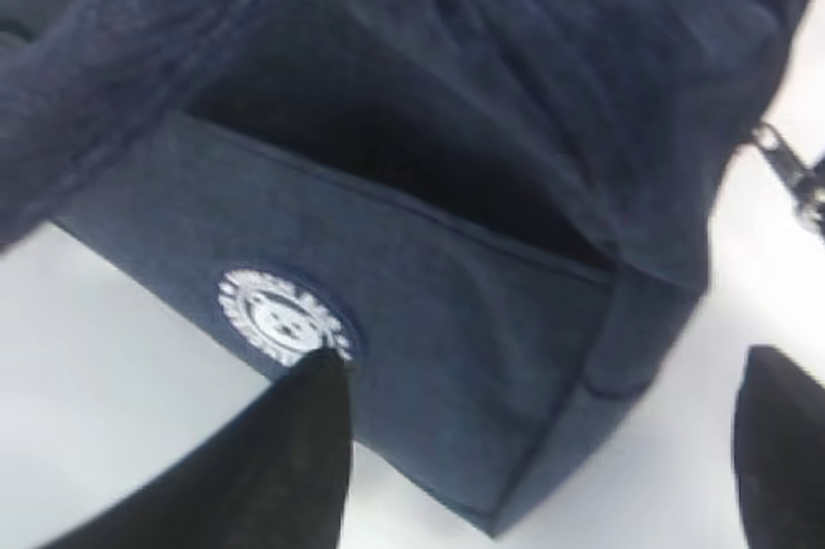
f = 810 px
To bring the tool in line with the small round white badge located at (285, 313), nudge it left.
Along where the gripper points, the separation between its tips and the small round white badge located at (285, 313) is 6.0 cm.
